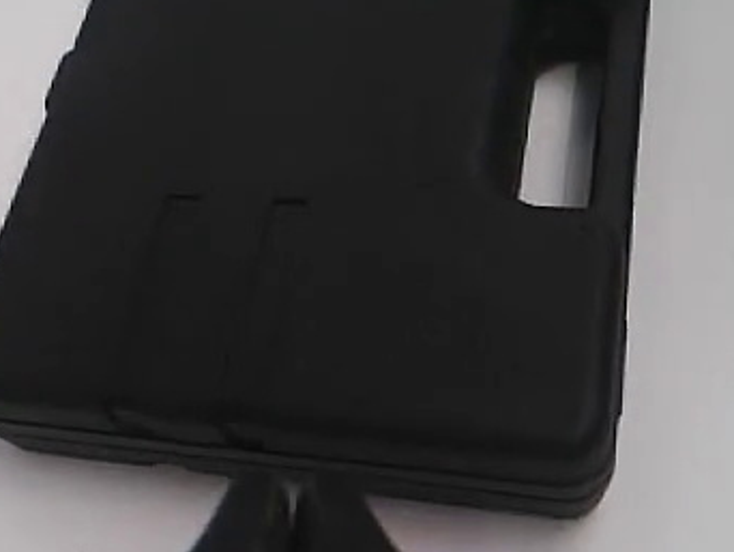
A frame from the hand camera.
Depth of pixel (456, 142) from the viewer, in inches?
The depth is 14.2 in.
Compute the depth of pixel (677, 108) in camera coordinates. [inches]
It's roughly 16.6 in from the lens.
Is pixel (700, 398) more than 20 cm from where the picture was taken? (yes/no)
Yes
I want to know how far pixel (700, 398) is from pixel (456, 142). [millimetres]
Approximately 117 mm.
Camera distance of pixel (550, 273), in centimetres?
Pixel (550, 273) sits about 32.8 cm away.
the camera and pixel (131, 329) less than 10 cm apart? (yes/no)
No
